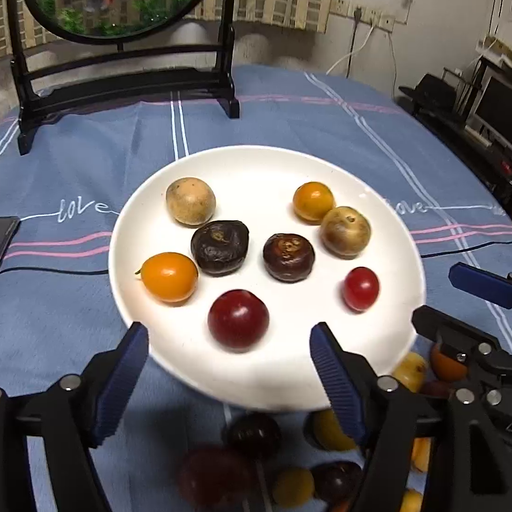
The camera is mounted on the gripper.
If this photo were mirrored by mistake, on which side of the small red tomato seen at (360, 287) would the dark red plum seen at (237, 321) appear, right or left?
Right.
If I pad the canvas so the small red tomato seen at (360, 287) ends up centred, which side needs the extra padding, left or right?
Right.
